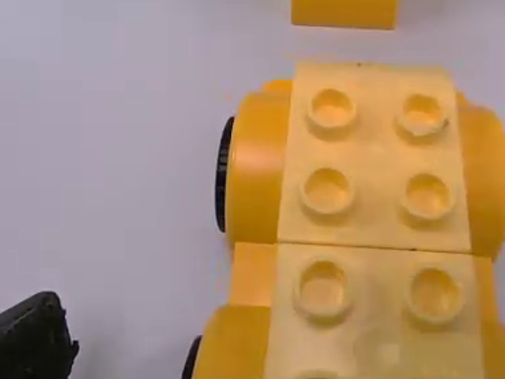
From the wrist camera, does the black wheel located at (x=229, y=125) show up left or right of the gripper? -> left
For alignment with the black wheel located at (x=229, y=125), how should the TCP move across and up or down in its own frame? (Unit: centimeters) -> left 1.9 cm; up 2.6 cm
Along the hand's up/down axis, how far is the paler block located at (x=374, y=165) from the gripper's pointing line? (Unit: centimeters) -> up 2.7 cm
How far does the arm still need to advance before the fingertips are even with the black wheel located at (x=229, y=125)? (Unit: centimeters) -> 2.8 cm
